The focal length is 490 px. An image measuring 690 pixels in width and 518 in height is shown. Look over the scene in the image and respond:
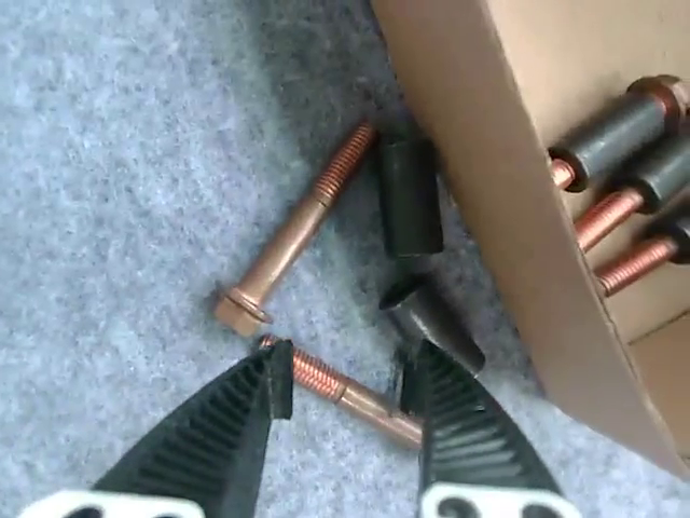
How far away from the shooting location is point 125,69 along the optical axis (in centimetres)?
14.2

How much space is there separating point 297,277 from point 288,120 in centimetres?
5.0

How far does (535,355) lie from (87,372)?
0.14m

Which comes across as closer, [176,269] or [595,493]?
[176,269]

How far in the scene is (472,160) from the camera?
0.443 feet

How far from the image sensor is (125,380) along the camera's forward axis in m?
0.15

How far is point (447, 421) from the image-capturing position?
9.4 centimetres

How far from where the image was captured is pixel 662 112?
16.1cm

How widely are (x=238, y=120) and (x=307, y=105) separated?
2.2 cm

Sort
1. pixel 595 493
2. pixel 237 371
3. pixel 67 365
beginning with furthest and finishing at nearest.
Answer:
pixel 595 493 → pixel 67 365 → pixel 237 371

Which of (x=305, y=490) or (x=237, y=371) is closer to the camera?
(x=237, y=371)

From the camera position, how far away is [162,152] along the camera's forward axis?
0.14 m

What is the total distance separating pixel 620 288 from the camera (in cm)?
16.8

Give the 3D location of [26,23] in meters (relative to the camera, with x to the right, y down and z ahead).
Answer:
(-0.086, -0.063, 0.135)

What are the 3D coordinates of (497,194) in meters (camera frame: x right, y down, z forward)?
(0.043, -0.015, 0.132)

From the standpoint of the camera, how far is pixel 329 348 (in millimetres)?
160

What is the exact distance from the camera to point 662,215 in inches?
6.80

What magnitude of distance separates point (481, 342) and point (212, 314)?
9.2 centimetres

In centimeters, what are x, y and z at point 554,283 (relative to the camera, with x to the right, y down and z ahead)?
(5.5, 0.8, 12.6)

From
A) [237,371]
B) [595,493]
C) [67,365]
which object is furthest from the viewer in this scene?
[595,493]

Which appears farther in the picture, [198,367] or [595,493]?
[595,493]

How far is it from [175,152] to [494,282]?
113 millimetres

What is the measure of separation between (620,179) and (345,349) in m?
0.11
